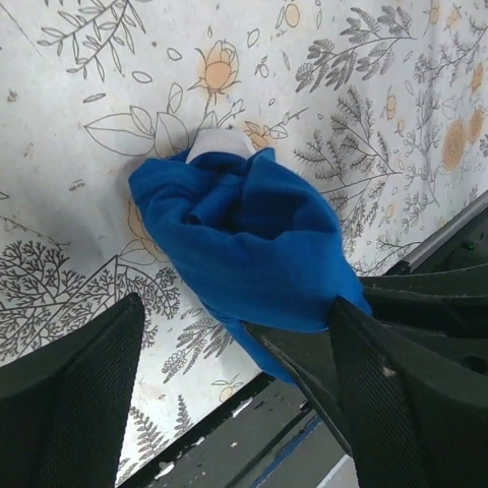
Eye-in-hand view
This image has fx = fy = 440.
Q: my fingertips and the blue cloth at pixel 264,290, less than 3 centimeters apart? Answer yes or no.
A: Yes
